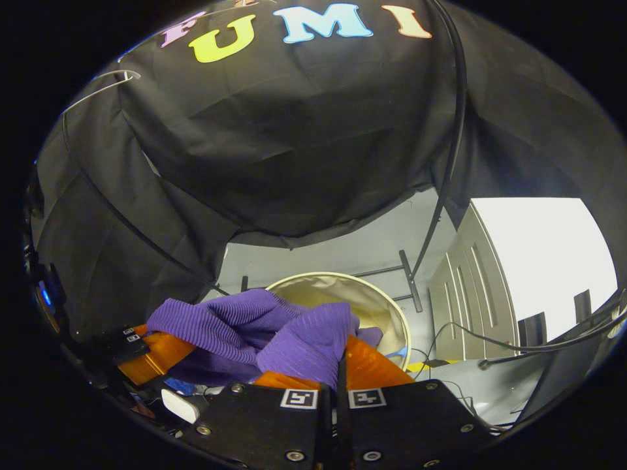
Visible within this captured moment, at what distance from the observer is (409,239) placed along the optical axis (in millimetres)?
1029

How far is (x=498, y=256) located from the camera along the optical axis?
0.279 metres

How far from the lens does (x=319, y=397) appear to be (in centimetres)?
6.2

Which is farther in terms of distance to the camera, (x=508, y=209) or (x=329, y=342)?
(x=508, y=209)

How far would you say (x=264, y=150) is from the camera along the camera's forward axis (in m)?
0.822

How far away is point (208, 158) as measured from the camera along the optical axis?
82.3cm

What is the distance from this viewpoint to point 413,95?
2.240 feet

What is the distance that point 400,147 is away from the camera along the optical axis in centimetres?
90.6

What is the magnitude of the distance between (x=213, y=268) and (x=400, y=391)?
129.9cm

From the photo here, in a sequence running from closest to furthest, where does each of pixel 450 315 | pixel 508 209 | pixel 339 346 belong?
1. pixel 339 346
2. pixel 508 209
3. pixel 450 315

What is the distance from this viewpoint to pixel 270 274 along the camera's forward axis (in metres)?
1.120

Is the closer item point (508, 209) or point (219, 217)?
point (508, 209)

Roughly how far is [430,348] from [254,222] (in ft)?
3.700

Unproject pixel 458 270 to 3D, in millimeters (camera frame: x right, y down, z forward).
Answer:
(408, 113, 481)

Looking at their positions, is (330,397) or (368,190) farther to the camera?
(368,190)

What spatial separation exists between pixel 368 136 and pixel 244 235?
3.123ft

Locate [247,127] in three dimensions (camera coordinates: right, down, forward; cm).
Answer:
(-28.9, -51.2, 74.6)

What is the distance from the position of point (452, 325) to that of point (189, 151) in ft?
4.296

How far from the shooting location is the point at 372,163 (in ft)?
3.081

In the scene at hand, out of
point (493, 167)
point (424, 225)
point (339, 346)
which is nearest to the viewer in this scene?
point (339, 346)

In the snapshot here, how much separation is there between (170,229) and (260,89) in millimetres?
901

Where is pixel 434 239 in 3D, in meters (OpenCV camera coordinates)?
(0.645, 0.027, 0.988)

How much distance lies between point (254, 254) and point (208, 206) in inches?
16.90
